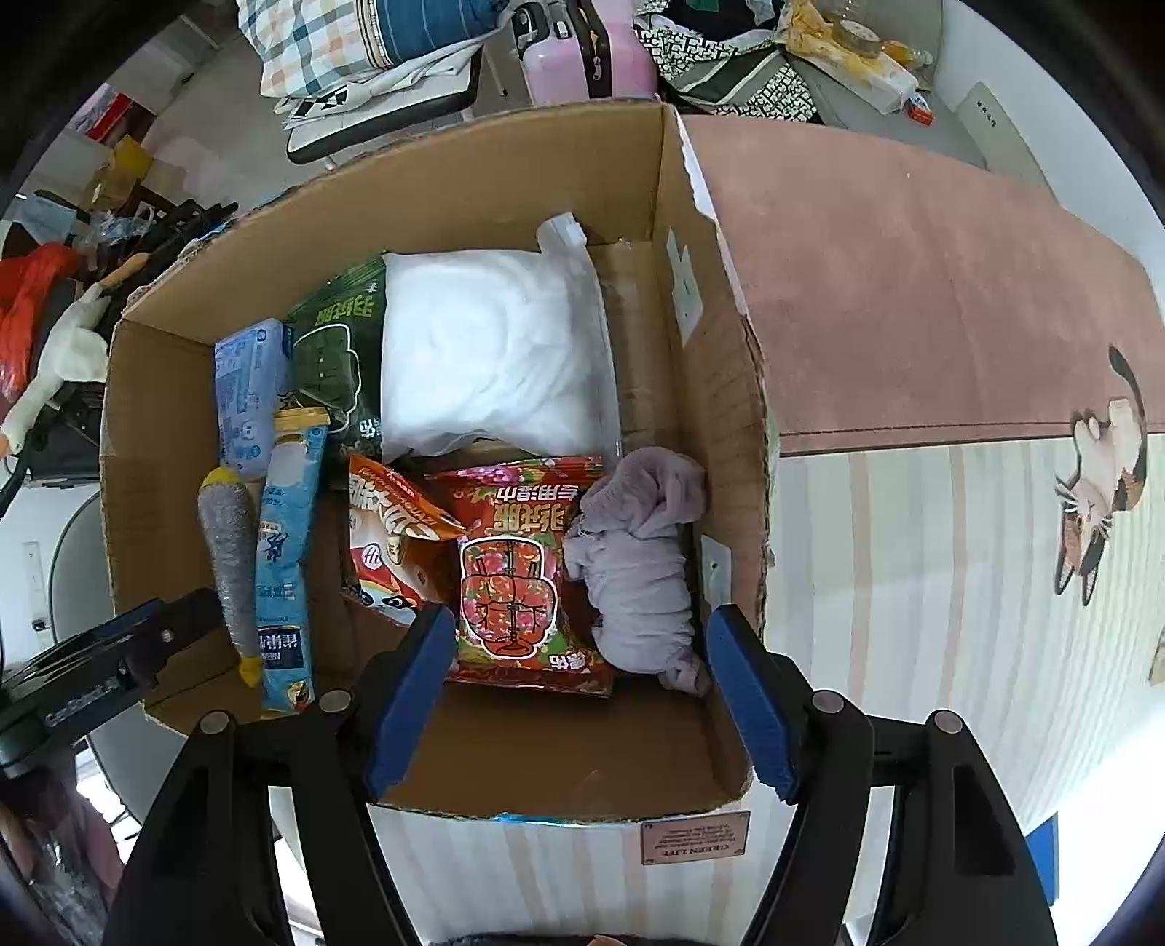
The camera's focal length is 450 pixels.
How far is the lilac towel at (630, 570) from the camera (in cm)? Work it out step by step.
Physical span ≈ 5.0 cm
Edges: (568, 571), (686, 570)
Apparent span = √((686 − 568)² + (571 − 570)²) = 118 px
Depth = focal length × physical span ÷ apparent span = 450 × 5.0 ÷ 118 = 19.1 cm
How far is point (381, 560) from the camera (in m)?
0.192
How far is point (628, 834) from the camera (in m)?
0.236
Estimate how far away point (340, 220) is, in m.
0.163
